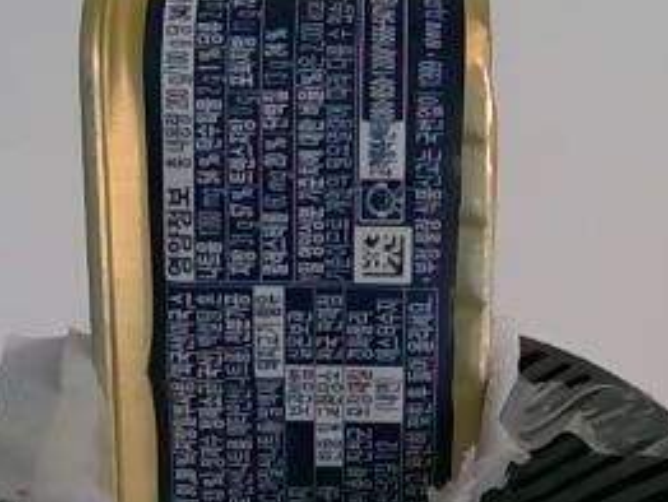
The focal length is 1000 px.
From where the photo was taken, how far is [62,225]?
22.24 inches

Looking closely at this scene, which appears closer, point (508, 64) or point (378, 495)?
point (378, 495)

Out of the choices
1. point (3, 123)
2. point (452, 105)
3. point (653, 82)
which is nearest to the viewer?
point (452, 105)

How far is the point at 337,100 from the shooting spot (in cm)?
11.1

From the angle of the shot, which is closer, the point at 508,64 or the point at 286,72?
the point at 286,72

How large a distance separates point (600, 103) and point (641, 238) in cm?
12.3

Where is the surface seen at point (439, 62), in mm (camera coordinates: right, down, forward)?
(12, -20, 111)

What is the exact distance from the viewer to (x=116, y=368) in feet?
0.370

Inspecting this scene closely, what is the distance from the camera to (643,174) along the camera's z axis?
0.678 meters

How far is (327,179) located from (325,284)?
0.012 metres

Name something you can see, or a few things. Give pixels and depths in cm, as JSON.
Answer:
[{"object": "can", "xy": [307, 256], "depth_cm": 11.2}]

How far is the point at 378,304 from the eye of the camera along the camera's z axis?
112mm

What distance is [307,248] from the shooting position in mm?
112

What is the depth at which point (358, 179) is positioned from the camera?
0.111 m

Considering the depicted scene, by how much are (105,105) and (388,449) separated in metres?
0.050

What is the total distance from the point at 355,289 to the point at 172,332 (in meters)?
0.021

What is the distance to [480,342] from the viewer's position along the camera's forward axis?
0.113 m

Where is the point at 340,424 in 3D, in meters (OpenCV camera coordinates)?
(0.001, 0.020, 0.113)
